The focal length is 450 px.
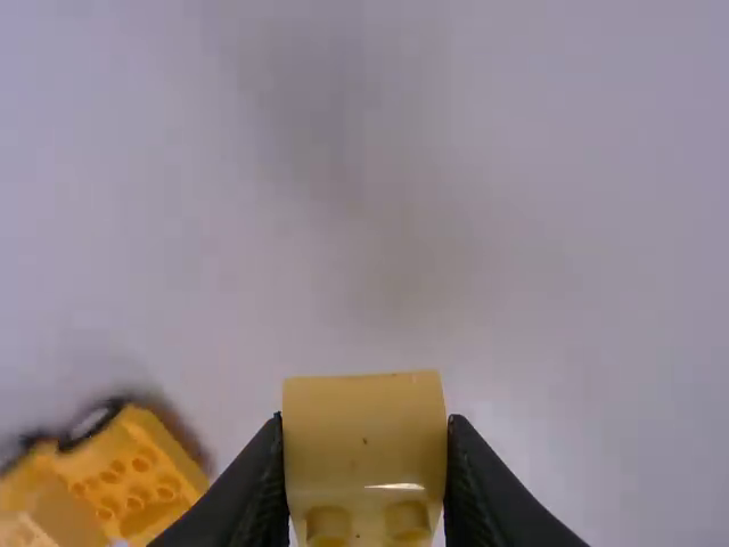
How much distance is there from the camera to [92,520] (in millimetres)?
185

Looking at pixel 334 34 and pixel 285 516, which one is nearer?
pixel 285 516

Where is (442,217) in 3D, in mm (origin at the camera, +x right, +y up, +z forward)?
(26, 21, 153)

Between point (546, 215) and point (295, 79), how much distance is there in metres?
0.093

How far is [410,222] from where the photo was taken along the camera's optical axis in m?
0.154

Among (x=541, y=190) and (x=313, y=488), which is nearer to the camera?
(x=313, y=488)

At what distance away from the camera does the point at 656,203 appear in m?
0.148

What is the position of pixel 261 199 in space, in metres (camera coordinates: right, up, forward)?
(-0.036, 0.027, 0.153)

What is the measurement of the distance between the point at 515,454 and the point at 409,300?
87 mm

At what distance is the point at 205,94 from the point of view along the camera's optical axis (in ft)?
0.460

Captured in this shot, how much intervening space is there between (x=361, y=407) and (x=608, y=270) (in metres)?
0.116

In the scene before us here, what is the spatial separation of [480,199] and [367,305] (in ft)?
0.181

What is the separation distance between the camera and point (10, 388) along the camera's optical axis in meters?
0.188

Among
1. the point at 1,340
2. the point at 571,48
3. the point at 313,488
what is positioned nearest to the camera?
the point at 313,488

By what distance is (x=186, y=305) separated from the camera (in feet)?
0.557

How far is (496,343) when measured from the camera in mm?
171

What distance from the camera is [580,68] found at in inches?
5.26
